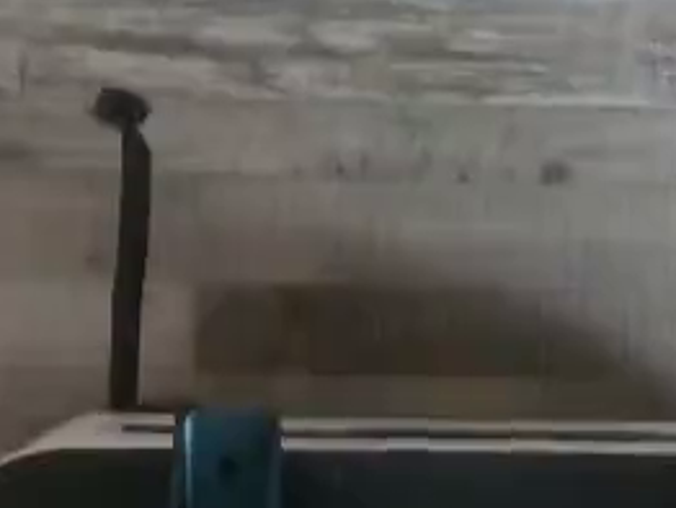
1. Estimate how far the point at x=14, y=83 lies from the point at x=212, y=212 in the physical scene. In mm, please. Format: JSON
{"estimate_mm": 149}
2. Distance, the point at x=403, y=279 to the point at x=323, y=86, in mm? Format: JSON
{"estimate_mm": 131}
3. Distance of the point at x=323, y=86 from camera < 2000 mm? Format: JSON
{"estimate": true}
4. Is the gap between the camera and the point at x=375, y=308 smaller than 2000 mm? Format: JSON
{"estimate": true}
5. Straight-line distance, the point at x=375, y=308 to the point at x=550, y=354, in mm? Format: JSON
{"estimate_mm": 113}
